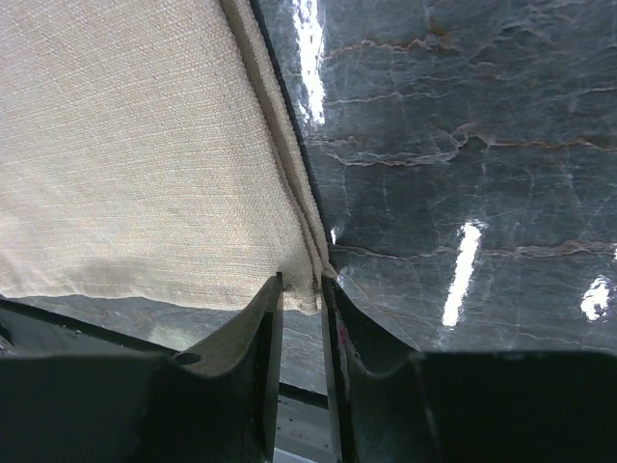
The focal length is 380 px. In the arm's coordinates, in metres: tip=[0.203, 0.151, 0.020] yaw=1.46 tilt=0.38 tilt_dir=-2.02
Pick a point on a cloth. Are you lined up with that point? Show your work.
Cloth: at (155, 182)
Going straight down, the gripper lands at: (303, 281)
Offset right in the picture ≈ -0.063 m
Offset up in the picture ≈ 0.031 m
Picture right, in the arm's axes = (cos(yaw), sin(yaw)) = (cos(1.46), sin(1.46)) = (0.111, 0.994)
Picture up, in the arm's axes = (-sin(yaw), cos(yaw)) = (-0.994, 0.111)
Move = offset right * picture right + offset up * picture up = -0.063 * (0.111, 0.994) + 0.031 * (-0.994, 0.111) = (-0.038, -0.059) m
Goal = tip + move = (0.203, 0.151) + (-0.038, -0.059) = (0.165, 0.092) m
Length of the move = sqrt((-0.038)^2 + (-0.059)^2) = 0.070 m
Lined up (within 0.02 m)? 0.070 >= 0.02, so no
